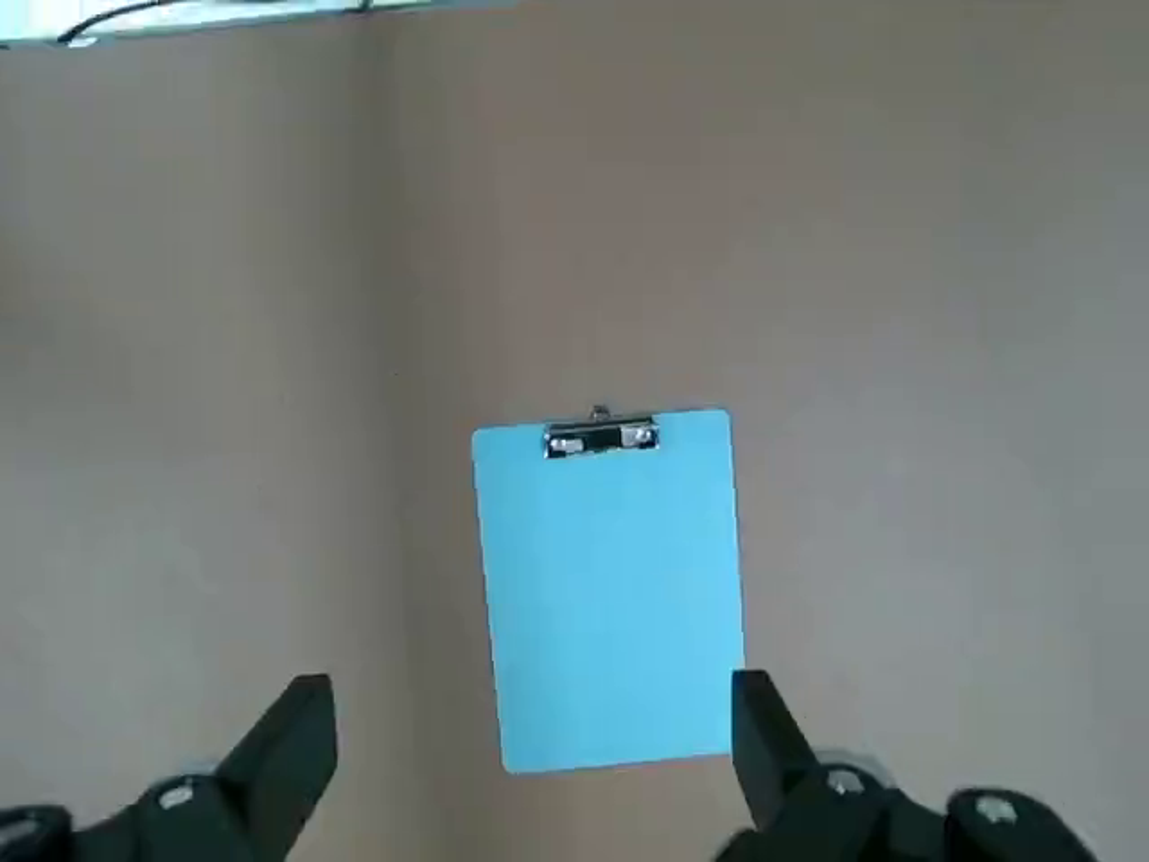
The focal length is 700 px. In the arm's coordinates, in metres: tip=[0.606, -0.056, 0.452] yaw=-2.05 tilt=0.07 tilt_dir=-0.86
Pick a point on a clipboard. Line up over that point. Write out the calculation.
Clipboard: at (607, 516)
Spot straight below the gripper: (554, 473)
Offset right in the picture ≈ 0.046 m
Offset up in the picture ≈ -0.038 m
Picture right, in the arm's axes = (cos(yaw), sin(yaw)) = (cos(-2.05), sin(-2.05)) = (-0.461, -0.887)
Picture up, in the arm's axes = (-sin(yaw), cos(yaw)) = (0.887, -0.461)
Move = offset right × picture right + offset up × picture up = 0.046 × (-0.461, -0.887) + (-0.038) × (0.887, -0.461) = (-0.055, -0.023) m
Goal = tip + move = (0.606, -0.056) + (-0.055, -0.023) = (0.551, -0.079) m
Length of the move = √((-0.055)² + (-0.023)²) = 0.060 m
Lined up before the move (within 0.02 m)? 0.060 ≥ 0.02, so no
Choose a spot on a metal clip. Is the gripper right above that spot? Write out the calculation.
Metal clip: at (604, 431)
Spot straight below the gripper: (554, 473)
Offset right in the picture ≈ 0.042 m
Offset up in the picture ≈ 0.036 m
Picture right, in the arm's axes = (cos(yaw), sin(yaw)) = (cos(-2.05), sin(-2.05)) = (-0.461, -0.887)
Picture up, in the arm's axes = (-sin(yaw), cos(yaw)) = (0.887, -0.461)
Move = offset right × picture right + offset up × picture up = 0.042 × (-0.461, -0.887) + 0.036 × (0.887, -0.461) = (0.013, -0.054) m
Goal = tip + move = (0.606, -0.056) + (0.013, -0.054) = (0.619, -0.110) m
Length of the move = √(0.013² + (-0.054)²) = 0.056 m
Lined up (within 0.02 m)? 0.056 ≥ 0.02, so no
